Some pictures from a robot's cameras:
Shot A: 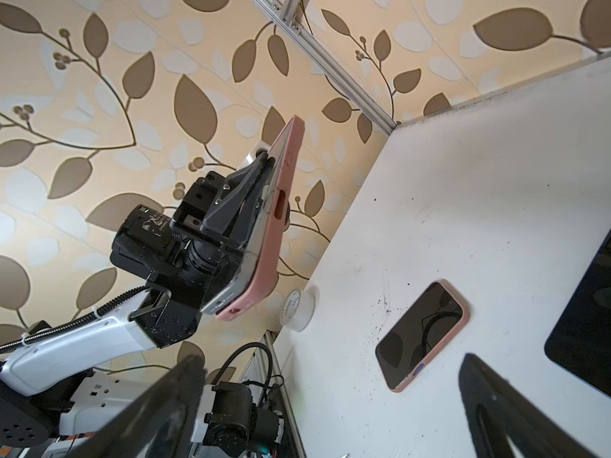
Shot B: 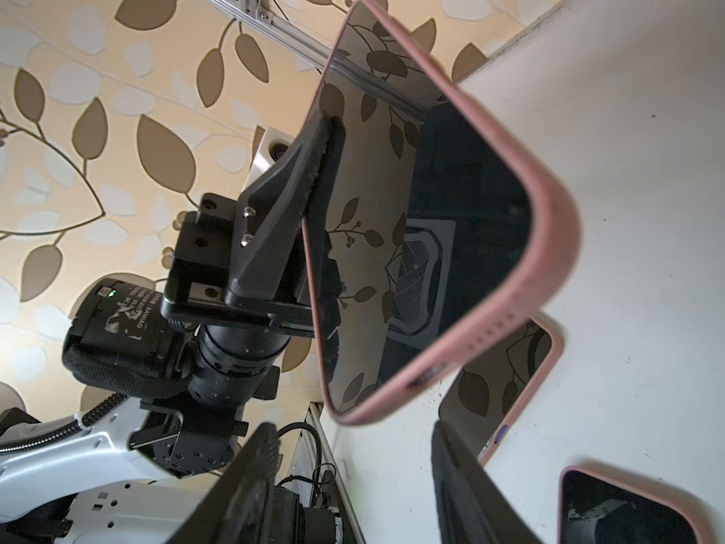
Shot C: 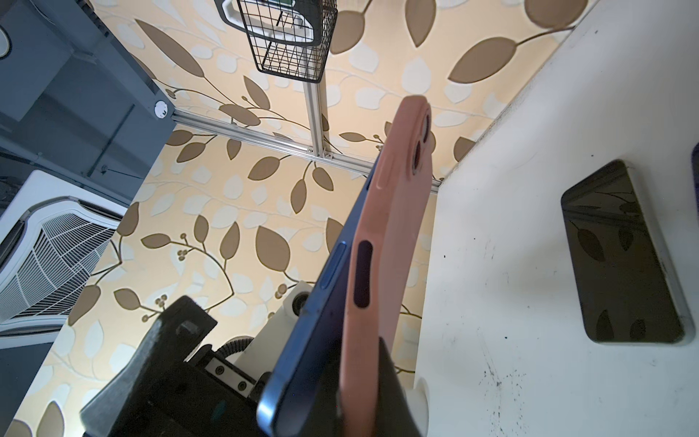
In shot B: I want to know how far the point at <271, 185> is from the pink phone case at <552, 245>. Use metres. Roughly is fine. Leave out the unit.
0.14
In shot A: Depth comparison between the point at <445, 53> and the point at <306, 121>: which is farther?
point at <306, 121>
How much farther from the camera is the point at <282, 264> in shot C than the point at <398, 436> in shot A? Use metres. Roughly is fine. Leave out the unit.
0.44
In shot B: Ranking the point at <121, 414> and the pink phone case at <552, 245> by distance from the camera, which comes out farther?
point at <121, 414>
